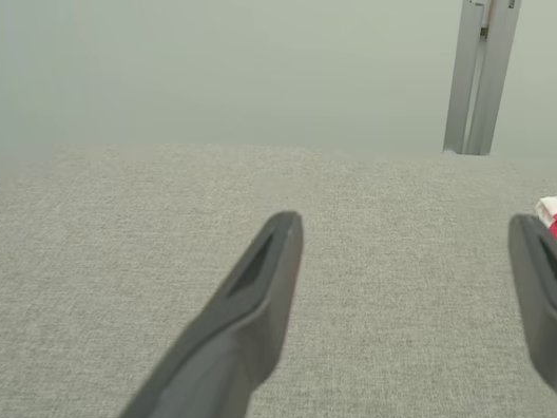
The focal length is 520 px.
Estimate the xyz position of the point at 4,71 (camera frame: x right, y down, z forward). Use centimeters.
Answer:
(-39.3, -20.3, 83.7)

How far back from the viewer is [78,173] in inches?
17.96

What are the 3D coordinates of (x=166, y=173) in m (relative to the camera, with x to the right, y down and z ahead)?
(-0.088, -0.029, 0.447)

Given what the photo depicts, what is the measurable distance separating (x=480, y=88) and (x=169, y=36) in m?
0.461

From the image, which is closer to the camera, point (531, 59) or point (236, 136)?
point (531, 59)

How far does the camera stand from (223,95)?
810 mm

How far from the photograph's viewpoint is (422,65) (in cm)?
74.0

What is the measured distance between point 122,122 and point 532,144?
646 mm

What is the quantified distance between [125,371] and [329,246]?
14.0 cm

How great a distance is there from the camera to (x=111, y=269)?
33.7cm

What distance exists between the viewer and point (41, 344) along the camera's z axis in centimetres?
28.9

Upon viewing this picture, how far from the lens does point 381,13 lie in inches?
28.03

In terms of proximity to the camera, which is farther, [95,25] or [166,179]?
[95,25]

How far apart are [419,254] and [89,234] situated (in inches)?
8.64

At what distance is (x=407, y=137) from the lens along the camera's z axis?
80.0cm

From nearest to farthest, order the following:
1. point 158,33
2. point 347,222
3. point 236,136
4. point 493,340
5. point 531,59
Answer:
point 493,340, point 347,222, point 531,59, point 158,33, point 236,136

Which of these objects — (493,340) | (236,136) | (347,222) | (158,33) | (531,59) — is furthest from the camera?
(236,136)

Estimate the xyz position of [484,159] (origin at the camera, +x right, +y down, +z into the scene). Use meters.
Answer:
(0.197, -0.048, 0.466)

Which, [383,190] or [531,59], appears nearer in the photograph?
[383,190]

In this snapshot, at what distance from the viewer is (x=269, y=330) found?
0.282 feet

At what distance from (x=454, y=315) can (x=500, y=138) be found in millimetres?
580

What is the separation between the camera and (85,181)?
17.51 inches

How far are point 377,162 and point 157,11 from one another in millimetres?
457
